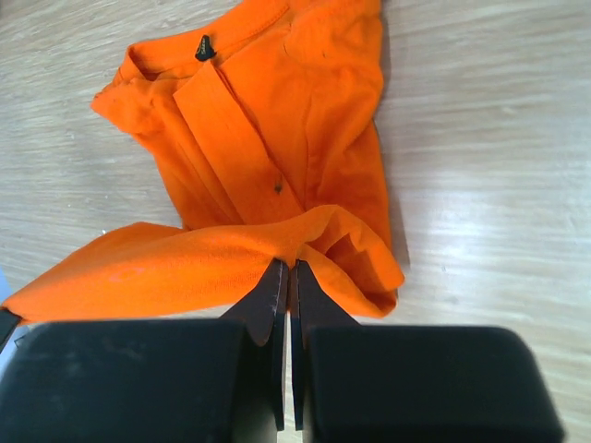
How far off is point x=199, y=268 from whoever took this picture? Roughly 0.171 meters.
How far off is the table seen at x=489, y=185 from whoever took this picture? Roughly 0.210 meters.
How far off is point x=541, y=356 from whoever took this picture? Roughly 0.232 meters.
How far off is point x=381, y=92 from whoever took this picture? Roughly 0.219 meters.
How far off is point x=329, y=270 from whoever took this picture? Roughly 0.171 meters.
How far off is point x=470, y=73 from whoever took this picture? Roughly 0.194 meters.
